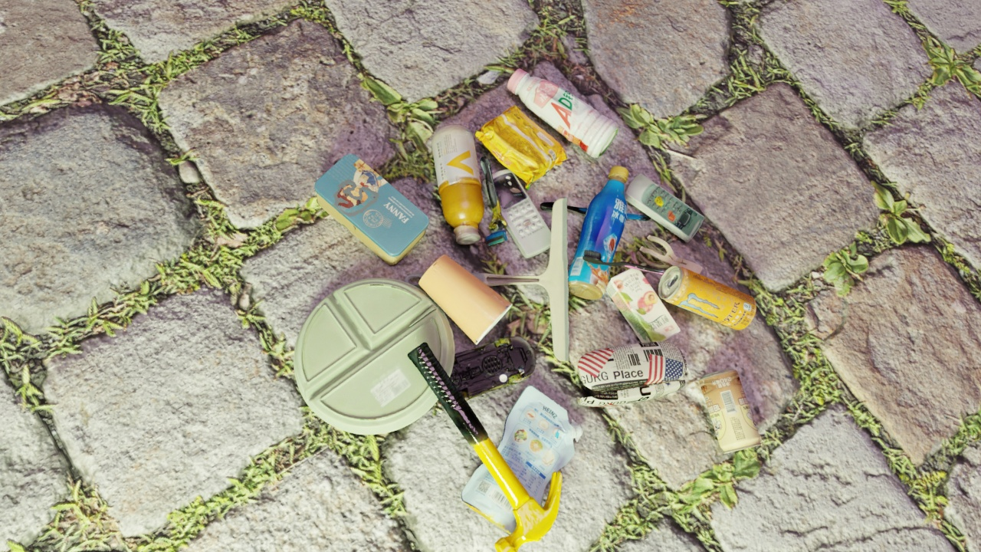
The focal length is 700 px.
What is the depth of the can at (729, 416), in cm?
104.3
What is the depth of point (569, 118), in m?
1.140
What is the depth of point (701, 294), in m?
1.053
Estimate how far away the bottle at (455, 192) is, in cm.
109.5
